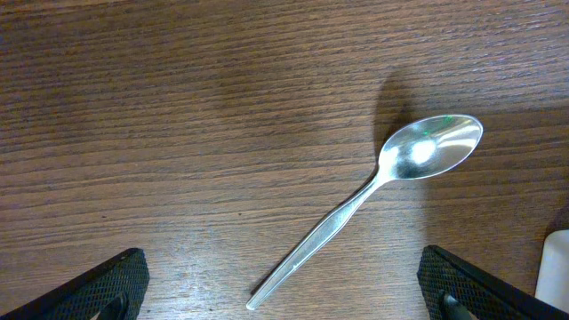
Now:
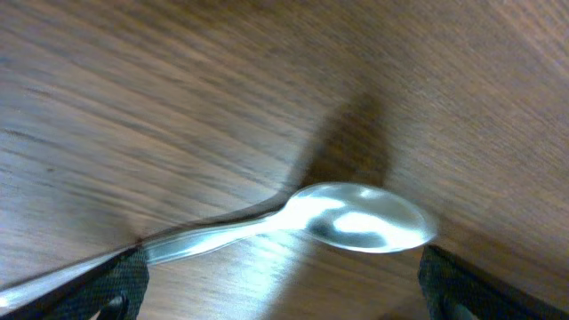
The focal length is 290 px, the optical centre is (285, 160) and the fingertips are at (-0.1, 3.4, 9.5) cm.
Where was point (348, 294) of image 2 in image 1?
[488, 218]
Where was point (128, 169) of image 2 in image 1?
[274, 195]
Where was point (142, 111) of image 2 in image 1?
[264, 158]
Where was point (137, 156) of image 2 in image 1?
[274, 185]
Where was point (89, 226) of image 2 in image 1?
[272, 239]
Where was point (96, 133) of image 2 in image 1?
[249, 183]
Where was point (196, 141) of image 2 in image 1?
[300, 159]
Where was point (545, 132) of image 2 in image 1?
out of view
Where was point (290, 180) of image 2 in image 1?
[372, 151]
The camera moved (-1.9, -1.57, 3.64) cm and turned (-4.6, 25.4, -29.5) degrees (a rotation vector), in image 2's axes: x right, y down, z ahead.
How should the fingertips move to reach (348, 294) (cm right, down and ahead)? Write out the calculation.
In image 1: (488, 218)
Lens distortion: small
Corrected for the turn = (488, 218) rotated by (4.6, -25.4, 29.5) degrees = (299, 235)
Disparity in y = 235 - 294 = -59 px
Pixels from centre = 235 - 160 = 75 px
Depth = (focal length · move down - pixels from centre · move ahead) / disparity = (290 · (-1.57) - 75 · 3.64) / (-59) = (-455.3 - 273) / (-59) = -728.3 / (-59) = 12.3 cm
Right of the camera = (x - centre x) · depth / focal length = (348 - 285) · 12.3 / 290 = 2.7 cm
Down from the camera = (y - centre y) · depth / focal length = (294 - 160) · 12.3 / 290 = 5.7 cm
From the fingertips = (right, down, depth) - fingertips = (2.7, 5.7, 12.3) - (-0.1, 3.4, 9.5) = (2.8, 2.3, 2.8) cm
Is that point where the fingertips would close? no
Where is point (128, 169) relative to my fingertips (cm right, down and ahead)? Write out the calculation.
In image 1: (274, 195)
Lens distortion: small
Corrected for the turn = (274, 195) rotated by (4.6, -25.4, 29.5) degrees = (128, 128)
Disparity in y = 128 - 169 = -41 px
Pixels from centre = 128 - 160 = -32 px
Depth = (focal length · move down - pixels from centre · move ahead) / disparity = (290 · (-1.57) - (-32) · 3.64) / (-41) = (-455.3 - (-116.48)) / (-41) = -338.82 / (-41) = 8.3 cm
Right of the camera = (x - centre x) · depth / focal length = (128 - 285) · 8.3 / 290 = -4.5 cm
Down from the camera = (y - centre y) · depth / focal length = (169 - 160) · 8.3 / 290 = 0.3 cm
From the fingertips = (right, down, depth) - fingertips = (-4.5, 0.3, 8.3) - (-0.1, 3.4, 9.5) = (-4.4, -3.1, -1.2) cm
Is that point where the fingertips would close? no
